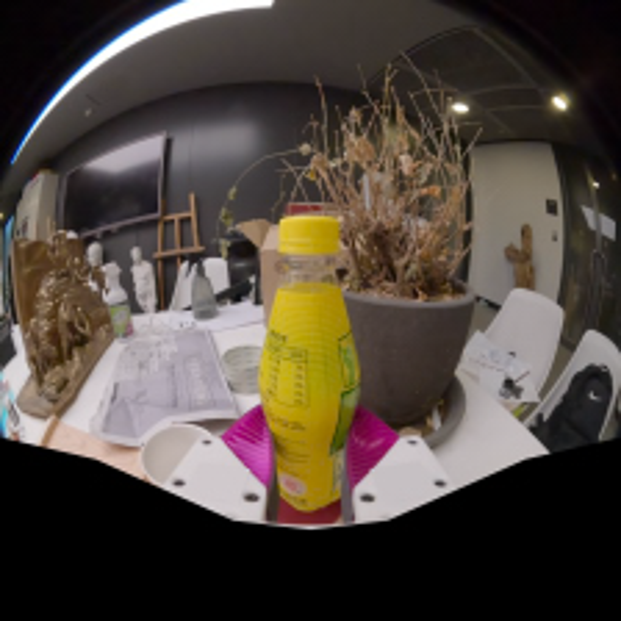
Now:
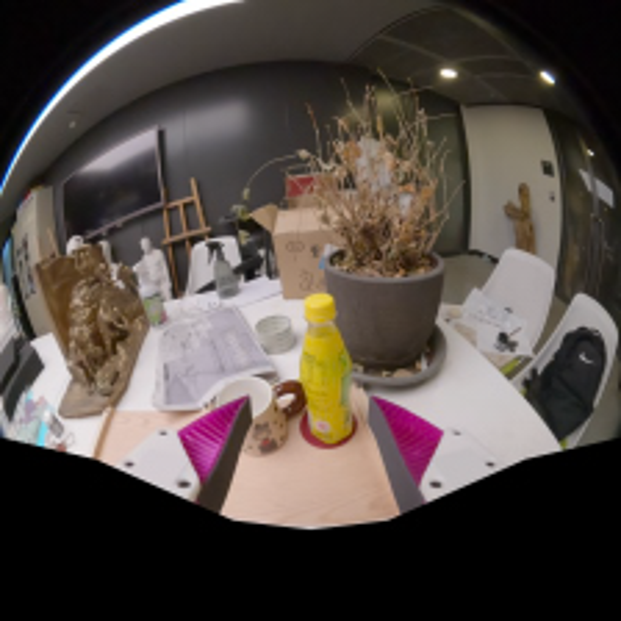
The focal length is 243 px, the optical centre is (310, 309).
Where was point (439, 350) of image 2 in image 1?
[457, 405]
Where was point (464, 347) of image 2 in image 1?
[481, 398]
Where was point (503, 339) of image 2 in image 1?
[508, 385]
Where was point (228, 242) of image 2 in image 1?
[217, 263]
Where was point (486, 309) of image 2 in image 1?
[489, 353]
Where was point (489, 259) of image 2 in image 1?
[486, 303]
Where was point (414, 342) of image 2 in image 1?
[430, 395]
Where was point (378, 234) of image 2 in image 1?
[394, 243]
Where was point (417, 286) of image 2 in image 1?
[445, 315]
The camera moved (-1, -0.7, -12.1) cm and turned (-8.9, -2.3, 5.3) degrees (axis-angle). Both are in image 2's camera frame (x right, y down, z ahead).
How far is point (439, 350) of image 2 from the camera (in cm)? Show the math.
Match in image 1: (457, 405)
Lens distortion: too large to triangulate
Estimated depth ~ 43.6 cm
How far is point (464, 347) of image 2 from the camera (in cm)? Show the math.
Match in image 1: (481, 398)
Lens distortion: too large to triangulate
Estimated depth ~ 47.3 cm
